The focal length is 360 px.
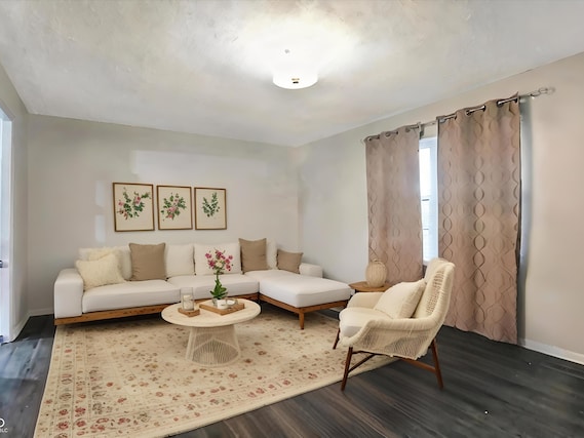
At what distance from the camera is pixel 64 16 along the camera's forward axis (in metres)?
2.28

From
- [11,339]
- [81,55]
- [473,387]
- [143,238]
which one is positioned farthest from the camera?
[143,238]

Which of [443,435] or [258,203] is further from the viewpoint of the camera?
[258,203]

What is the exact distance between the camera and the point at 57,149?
452 centimetres

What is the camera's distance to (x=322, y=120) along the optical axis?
180 inches

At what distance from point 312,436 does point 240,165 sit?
443 centimetres

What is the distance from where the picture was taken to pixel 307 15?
2.21m

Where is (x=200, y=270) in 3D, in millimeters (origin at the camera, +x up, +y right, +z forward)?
(-693, -1228, 4853)

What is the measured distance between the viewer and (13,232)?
356 cm

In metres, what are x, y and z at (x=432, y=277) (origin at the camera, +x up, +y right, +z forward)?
(-0.41, 0.99, 2.46)

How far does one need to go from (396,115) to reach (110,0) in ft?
10.4

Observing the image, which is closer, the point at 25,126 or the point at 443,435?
the point at 443,435

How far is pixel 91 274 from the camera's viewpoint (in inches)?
157

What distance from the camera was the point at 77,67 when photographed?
3037 mm

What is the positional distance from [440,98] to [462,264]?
1742mm

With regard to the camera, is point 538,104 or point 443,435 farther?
point 538,104

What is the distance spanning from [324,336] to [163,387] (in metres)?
1.56

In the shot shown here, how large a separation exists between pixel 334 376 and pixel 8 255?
321 centimetres

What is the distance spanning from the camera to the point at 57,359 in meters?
2.94

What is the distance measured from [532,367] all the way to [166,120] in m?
4.62

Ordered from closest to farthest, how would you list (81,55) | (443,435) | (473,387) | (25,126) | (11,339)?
1. (443,435)
2. (473,387)
3. (81,55)
4. (11,339)
5. (25,126)

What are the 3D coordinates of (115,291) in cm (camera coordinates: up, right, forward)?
(-77, -185, 381)

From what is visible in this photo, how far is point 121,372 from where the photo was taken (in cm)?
268
